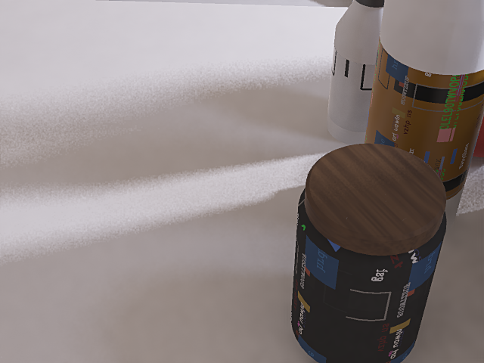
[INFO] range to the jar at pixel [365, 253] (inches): 15.2
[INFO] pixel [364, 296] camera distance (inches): 16.0
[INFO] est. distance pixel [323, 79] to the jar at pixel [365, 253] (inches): 13.2
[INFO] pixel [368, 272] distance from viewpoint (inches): 15.4
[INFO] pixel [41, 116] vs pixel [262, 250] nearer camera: pixel [262, 250]
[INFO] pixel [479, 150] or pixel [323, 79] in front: pixel [479, 150]
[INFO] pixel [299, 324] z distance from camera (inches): 18.2
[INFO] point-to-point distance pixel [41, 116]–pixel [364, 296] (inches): 14.6
